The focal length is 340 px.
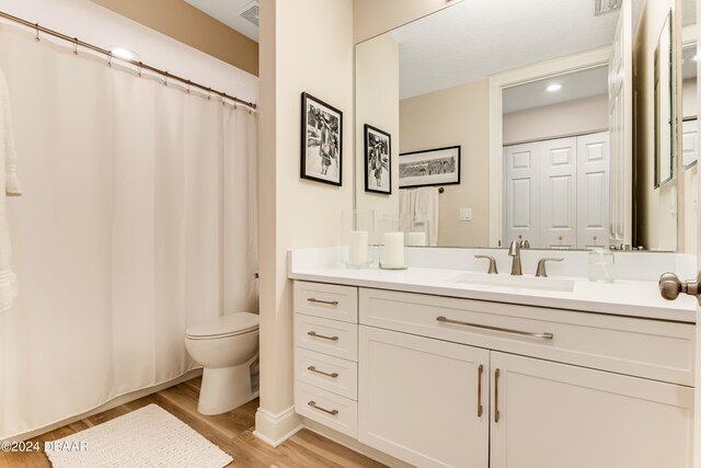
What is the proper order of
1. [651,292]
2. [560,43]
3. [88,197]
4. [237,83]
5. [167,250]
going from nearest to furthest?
[651,292]
[560,43]
[88,197]
[167,250]
[237,83]

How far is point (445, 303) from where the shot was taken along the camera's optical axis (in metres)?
1.22

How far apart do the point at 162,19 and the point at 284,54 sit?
1171mm

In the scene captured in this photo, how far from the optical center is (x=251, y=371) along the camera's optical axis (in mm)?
2264

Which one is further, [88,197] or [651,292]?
[88,197]

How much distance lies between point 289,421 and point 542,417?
116 cm

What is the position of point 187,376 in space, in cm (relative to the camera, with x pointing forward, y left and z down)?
(232, 112, 98)

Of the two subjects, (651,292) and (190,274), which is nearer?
(651,292)

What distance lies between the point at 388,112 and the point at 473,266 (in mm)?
1053

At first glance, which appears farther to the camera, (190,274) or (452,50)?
(190,274)

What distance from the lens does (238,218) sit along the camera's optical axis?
2.54 meters

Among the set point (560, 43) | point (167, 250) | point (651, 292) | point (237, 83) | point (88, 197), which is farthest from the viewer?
point (237, 83)

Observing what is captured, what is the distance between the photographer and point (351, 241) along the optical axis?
179cm

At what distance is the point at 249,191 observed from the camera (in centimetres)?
263

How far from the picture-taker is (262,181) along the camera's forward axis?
168 cm

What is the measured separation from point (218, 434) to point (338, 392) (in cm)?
71

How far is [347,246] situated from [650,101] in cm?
148

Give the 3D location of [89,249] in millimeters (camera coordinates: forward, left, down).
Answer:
(1810, 1406, 83)

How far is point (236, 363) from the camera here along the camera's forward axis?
6.38 ft

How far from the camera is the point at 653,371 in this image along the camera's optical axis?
89 cm

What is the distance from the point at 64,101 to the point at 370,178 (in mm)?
1669

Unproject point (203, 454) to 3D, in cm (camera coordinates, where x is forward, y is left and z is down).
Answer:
(153, 67, 100)

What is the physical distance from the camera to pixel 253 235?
2.62 metres
